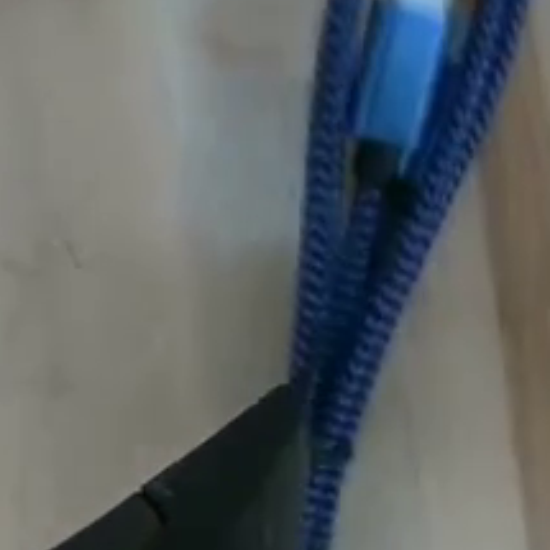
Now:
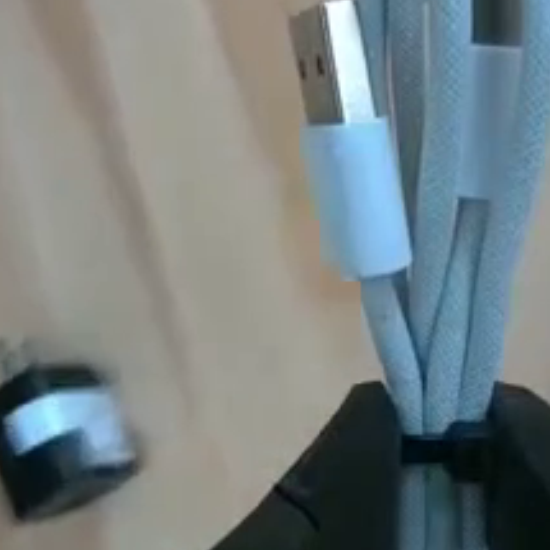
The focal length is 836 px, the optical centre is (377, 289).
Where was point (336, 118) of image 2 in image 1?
moved
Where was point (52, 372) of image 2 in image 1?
out of view
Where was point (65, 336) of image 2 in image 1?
out of view
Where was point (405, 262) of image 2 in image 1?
moved
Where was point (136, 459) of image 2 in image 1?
out of view
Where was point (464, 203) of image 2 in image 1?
moved
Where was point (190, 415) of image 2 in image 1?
out of view
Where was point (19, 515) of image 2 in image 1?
out of view
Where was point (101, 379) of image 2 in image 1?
out of view
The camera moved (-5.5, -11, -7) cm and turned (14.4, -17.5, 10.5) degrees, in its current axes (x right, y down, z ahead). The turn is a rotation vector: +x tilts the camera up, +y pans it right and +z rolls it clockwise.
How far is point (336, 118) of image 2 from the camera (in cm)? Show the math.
In image 1: it moved, so can't triangulate
Depth ≈ 9.4 cm
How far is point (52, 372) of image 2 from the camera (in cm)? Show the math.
In image 1: out of view, so can't triangulate
Depth ≈ 24.6 cm
